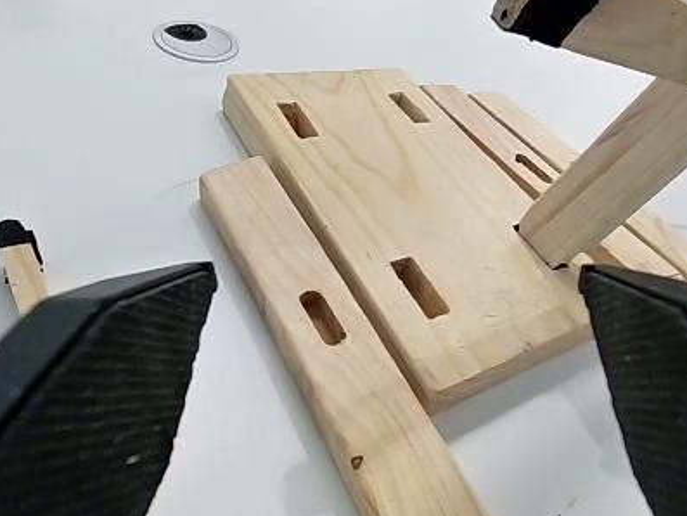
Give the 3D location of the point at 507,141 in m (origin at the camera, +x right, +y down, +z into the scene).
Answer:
(0.113, -0.080, 0.349)

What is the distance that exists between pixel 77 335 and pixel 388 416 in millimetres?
144

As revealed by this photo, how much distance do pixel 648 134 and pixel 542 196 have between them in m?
0.06

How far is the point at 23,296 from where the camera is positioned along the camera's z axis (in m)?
0.20

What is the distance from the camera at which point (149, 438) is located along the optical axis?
80 millimetres

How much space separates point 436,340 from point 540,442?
64 mm

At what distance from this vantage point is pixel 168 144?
0.31 m

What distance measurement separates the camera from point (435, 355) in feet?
0.70

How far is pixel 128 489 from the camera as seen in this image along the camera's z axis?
74 millimetres

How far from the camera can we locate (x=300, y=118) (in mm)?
319

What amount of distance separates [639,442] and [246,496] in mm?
147

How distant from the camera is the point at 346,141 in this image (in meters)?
0.31

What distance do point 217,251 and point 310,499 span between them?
0.410 feet

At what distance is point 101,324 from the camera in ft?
0.23

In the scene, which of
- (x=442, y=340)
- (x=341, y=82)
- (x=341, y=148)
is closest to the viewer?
(x=442, y=340)

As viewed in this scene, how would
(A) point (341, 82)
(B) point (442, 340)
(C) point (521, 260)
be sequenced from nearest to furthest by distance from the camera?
(B) point (442, 340) → (C) point (521, 260) → (A) point (341, 82)

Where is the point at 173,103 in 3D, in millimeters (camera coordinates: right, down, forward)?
(-107, -99, 342)

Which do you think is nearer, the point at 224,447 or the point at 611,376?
the point at 611,376

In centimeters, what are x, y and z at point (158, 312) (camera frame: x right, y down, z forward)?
(-2.7, 0.8, 8.2)

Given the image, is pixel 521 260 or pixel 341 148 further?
pixel 341 148

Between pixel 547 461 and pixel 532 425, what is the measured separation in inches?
0.63

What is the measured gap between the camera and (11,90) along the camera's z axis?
1.051 ft

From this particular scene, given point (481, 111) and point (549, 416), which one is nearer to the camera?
point (549, 416)
